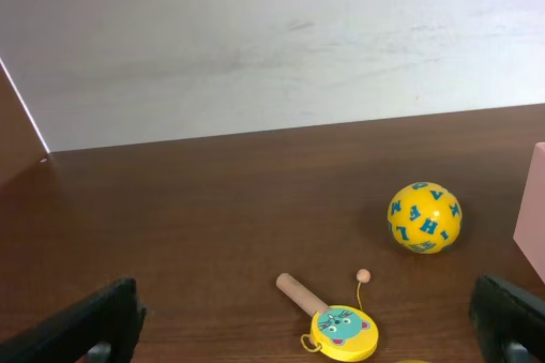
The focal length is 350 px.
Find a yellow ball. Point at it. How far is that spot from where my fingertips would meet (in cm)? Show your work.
Where the fingertips would meet: at (307, 294), depth: about 9.5 cm
Yellow ball: at (423, 214), depth: about 31.4 cm
Forward = object depth - fingertip depth = 31.4 - 9.5 = 21.9 cm
Right of the fingertips: about 10.3 cm
Down from the fingertips: about 0.6 cm
Total distance = sqrt(forward^2 + right^2 + down^2) = sqrt(21.9^2 + 10.3^2 + 0.6^2) = 24.2 cm
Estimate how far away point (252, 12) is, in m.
0.559
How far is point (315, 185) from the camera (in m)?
0.470
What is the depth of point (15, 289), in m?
0.368
